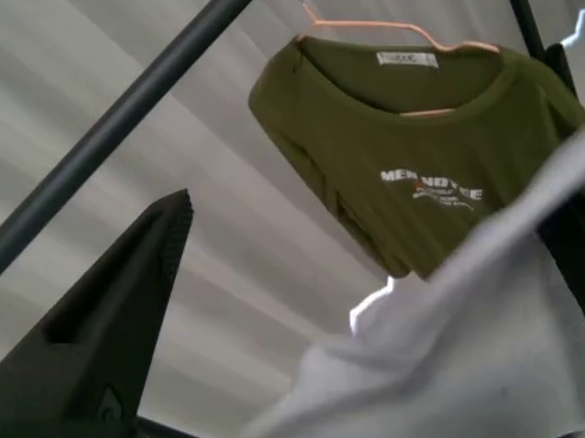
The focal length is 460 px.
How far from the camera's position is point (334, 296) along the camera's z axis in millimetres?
1433

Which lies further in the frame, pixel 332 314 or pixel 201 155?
pixel 332 314

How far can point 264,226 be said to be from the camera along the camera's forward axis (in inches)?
47.93

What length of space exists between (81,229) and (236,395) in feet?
2.315

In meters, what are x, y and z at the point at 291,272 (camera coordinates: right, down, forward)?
(0.001, 0.157, 1.309)

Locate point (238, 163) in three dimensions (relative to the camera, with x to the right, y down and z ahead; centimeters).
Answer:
(-12.8, -13.4, 110.8)

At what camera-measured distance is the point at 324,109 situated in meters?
0.524

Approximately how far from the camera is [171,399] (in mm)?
1243

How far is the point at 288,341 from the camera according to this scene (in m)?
1.396

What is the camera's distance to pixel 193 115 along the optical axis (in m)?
1.009

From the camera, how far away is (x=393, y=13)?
1.190 meters

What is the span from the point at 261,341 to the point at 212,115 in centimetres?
68.1

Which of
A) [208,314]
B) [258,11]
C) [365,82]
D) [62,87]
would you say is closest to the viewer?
[365,82]

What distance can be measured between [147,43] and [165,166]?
0.260 m

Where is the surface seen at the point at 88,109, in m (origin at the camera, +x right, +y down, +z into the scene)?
(-0.376, -0.204, 0.863)

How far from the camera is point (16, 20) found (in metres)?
0.759

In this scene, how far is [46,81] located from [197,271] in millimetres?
544

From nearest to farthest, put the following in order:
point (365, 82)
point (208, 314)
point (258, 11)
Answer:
point (365, 82)
point (258, 11)
point (208, 314)

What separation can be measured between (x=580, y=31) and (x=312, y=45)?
5.462ft

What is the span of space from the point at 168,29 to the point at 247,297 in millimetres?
707

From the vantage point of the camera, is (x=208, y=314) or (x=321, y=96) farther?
(x=208, y=314)

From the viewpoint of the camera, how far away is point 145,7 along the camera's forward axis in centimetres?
85.2

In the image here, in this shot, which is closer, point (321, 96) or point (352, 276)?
point (321, 96)
